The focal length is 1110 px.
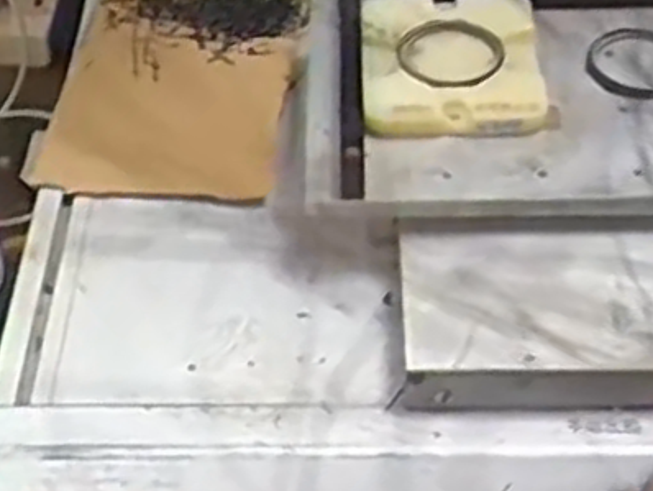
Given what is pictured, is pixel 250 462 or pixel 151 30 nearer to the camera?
pixel 250 462

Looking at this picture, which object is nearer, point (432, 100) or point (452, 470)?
point (452, 470)

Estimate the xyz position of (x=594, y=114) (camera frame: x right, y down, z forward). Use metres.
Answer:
(0.113, -0.055, 0.476)

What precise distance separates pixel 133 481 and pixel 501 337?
150 mm

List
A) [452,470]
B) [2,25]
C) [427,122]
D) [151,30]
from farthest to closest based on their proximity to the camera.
[2,25], [151,30], [427,122], [452,470]

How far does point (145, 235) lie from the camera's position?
493 mm

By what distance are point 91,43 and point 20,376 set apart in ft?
0.696

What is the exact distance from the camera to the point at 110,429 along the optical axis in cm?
42.7

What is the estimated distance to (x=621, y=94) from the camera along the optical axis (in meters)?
0.483

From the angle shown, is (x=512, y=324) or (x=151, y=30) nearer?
(x=512, y=324)

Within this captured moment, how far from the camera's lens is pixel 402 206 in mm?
453

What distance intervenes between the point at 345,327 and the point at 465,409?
0.062 m

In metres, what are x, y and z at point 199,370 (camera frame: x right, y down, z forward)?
(-0.051, 0.050, 0.446)

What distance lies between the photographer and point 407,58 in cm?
49.2

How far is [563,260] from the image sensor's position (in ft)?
1.456

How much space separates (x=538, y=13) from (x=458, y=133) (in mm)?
85

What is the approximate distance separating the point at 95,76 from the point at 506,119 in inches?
8.81

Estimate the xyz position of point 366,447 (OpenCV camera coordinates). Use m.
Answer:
(0.015, 0.076, 0.418)

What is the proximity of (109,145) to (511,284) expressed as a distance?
9.64 inches

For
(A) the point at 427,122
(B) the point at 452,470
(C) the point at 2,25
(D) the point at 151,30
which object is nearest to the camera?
(B) the point at 452,470

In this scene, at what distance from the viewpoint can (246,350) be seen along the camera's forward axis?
450 mm

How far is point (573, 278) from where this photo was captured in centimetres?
43.6

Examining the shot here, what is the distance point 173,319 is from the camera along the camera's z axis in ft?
1.520
